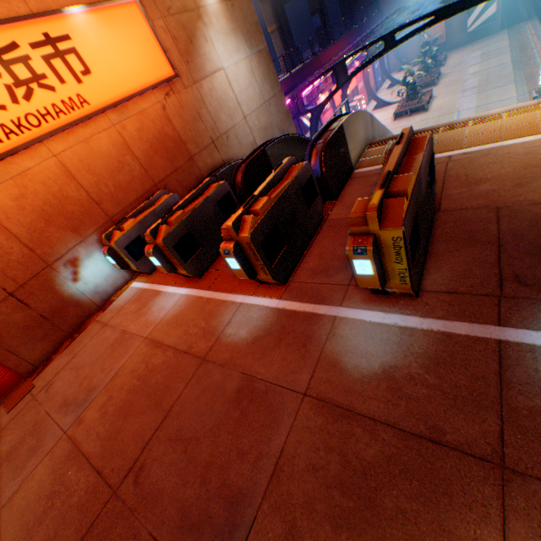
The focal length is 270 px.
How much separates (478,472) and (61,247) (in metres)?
6.87

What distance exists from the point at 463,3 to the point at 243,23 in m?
10.6

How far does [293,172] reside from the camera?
4176 millimetres

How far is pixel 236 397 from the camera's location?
296cm

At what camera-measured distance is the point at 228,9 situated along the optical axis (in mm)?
8672

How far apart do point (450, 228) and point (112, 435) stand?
494 centimetres

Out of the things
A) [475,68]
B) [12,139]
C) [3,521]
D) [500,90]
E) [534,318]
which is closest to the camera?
[534,318]

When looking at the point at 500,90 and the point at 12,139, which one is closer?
the point at 12,139

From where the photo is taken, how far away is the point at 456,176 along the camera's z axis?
4.25 meters

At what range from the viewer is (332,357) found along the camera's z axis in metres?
2.84

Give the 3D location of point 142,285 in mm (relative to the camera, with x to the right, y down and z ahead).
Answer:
(-2855, 330, 6031)

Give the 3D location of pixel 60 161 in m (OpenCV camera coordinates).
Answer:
(-4.15, -2.15, 5.35)

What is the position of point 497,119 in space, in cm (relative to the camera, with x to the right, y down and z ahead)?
(418, -278, 498)

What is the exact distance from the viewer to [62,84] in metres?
5.17

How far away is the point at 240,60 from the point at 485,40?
39506 millimetres

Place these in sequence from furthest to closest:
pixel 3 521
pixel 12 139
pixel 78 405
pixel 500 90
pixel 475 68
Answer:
pixel 475 68 > pixel 500 90 > pixel 12 139 > pixel 78 405 > pixel 3 521

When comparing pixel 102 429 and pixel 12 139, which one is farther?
pixel 12 139

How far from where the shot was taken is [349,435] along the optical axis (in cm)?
225

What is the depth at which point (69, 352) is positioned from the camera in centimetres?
517

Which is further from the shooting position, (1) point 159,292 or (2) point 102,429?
(1) point 159,292

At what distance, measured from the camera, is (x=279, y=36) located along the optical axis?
111 feet

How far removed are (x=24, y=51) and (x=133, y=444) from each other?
21.8 feet

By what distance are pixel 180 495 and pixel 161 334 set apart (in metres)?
2.37
